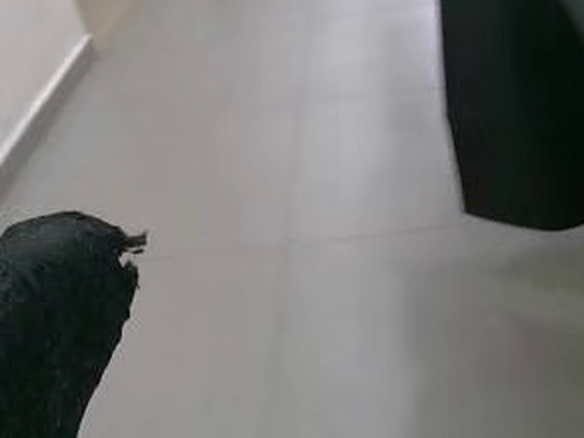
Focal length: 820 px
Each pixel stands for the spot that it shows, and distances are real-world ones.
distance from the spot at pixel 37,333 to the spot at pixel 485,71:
98.2 centimetres.
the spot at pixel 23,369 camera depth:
7.4 centimetres.
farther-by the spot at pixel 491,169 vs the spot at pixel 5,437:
104.3 centimetres.
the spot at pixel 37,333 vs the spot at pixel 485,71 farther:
The spot at pixel 485,71.
